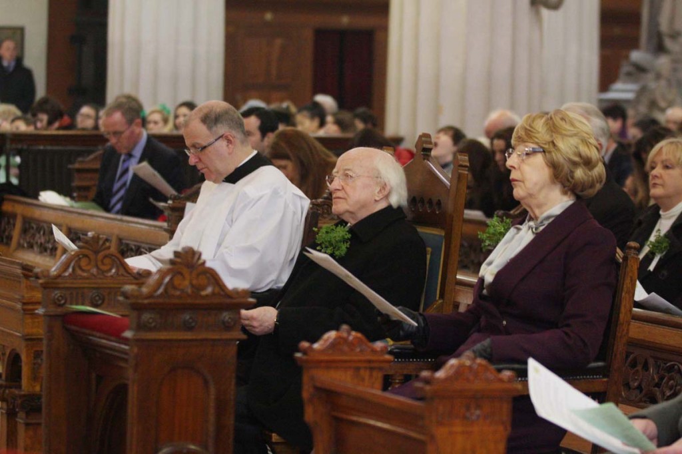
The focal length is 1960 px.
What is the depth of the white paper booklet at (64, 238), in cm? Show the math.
Edge pixels: (51, 224), (77, 250)
Physical span ≈ 12.9 cm
Span in the image = √((77 - 51)² + (250 - 224)²) = 37 px
Depth = focal length · physical span / span in the image = 1960 · 12.9 / 37 = 683.4 cm
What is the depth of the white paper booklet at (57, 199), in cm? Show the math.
Edge pixels: (38, 194), (73, 202)
Physical span ≈ 24.8 cm
Span in the image = √((73 - 38)² + (202 - 194)²) = 36 px
Depth = focal length · physical span / span in the image = 1960 · 24.8 / 36 = 1350.2 cm
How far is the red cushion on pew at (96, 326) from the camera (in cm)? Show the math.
Edge pixels: (63, 318), (128, 328)
Physical span ≈ 17.9 cm
Span in the image = √((128 - 63)² + (328 - 318)²) = 66 px
Depth = focal length · physical span / span in the image = 1960 · 17.9 / 66 = 531.6 cm
